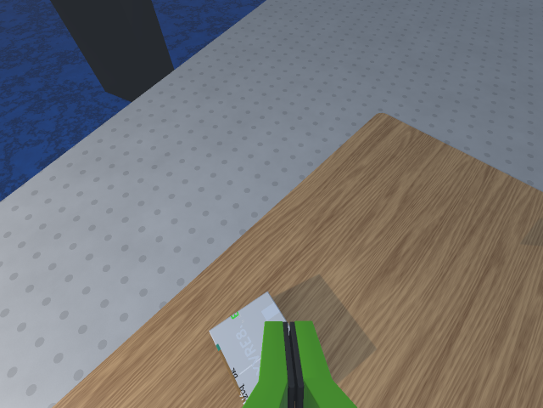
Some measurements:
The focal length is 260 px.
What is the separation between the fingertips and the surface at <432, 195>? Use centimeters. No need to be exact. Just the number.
29

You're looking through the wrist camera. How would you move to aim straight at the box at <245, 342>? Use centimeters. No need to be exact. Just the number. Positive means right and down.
(-3, 7)

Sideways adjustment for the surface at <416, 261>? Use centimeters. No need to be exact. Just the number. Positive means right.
15

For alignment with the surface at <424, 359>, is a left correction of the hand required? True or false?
False

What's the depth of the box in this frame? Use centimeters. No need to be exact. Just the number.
21

